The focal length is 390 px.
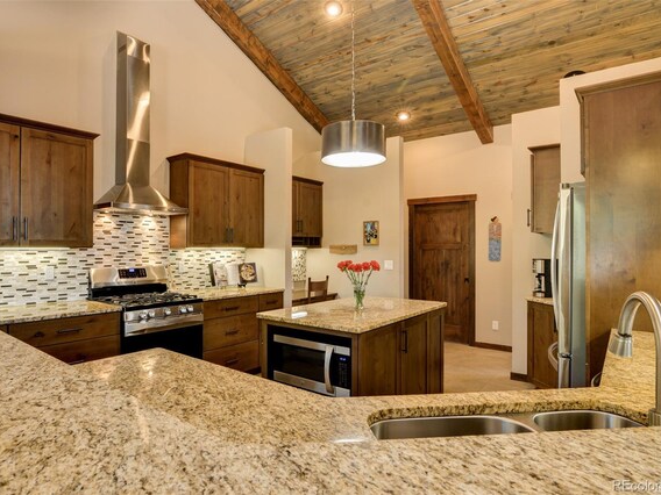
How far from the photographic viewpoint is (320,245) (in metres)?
5.88

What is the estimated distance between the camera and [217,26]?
490cm

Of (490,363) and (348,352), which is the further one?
(490,363)

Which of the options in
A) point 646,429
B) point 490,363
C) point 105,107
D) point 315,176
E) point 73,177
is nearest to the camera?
point 646,429

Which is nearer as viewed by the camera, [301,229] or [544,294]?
[544,294]

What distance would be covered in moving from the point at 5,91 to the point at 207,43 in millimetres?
2366

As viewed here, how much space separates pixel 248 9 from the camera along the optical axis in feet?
15.6

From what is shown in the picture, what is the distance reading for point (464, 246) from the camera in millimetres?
6063

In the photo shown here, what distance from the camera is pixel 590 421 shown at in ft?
3.96

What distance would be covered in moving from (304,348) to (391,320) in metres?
0.61

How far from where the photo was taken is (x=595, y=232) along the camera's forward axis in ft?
7.50

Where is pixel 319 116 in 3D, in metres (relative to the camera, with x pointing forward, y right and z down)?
(6.24, -0.18, -2.09)

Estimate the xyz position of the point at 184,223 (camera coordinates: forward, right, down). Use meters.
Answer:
(4.06, -1.55, -0.25)

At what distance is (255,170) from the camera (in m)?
4.77

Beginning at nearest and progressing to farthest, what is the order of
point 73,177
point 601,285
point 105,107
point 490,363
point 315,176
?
point 601,285
point 73,177
point 105,107
point 490,363
point 315,176

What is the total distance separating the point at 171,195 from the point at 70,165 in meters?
1.18

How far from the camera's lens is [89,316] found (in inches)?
115

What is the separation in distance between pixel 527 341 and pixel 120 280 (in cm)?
412

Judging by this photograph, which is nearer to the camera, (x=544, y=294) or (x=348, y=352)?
(x=348, y=352)

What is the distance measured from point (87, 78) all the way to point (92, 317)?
2329 millimetres

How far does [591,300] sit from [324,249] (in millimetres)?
3905

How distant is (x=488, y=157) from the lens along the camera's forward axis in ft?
19.0

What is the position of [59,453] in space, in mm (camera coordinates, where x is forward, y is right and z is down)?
(598, -426, 325)
